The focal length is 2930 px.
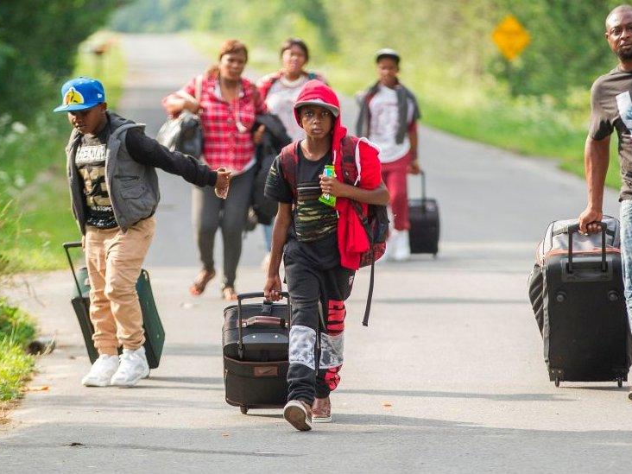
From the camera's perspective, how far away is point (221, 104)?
72.6 ft

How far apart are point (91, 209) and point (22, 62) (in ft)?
94.5

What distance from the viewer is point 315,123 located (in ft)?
45.2

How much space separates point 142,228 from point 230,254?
19.6 ft

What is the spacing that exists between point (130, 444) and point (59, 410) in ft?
5.98

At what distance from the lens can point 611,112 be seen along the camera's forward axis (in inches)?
576

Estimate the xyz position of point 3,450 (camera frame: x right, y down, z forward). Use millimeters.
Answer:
(-1410, 961, 13230)

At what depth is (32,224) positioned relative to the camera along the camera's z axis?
32.4 metres

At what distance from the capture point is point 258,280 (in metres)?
25.2

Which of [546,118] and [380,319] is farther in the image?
[546,118]

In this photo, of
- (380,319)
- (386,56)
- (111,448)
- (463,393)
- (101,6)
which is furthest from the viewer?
(101,6)

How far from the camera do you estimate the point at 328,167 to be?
13.8 metres

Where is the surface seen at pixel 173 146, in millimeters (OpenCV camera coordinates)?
(-1033, -660, 21359)

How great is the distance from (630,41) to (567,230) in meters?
1.32

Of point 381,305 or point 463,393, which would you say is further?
point 381,305

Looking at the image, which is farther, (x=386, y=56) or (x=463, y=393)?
(x=386, y=56)

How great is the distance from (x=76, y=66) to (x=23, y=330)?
1967 inches

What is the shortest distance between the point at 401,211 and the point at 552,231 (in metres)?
11.3

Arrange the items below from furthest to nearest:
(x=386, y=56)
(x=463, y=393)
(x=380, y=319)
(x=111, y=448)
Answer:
(x=386, y=56), (x=380, y=319), (x=463, y=393), (x=111, y=448)

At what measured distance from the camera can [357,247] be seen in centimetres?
1396

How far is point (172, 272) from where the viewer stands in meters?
26.3

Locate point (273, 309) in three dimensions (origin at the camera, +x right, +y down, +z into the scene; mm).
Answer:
(-217, 368, 14871)

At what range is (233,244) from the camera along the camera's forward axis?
2226 centimetres
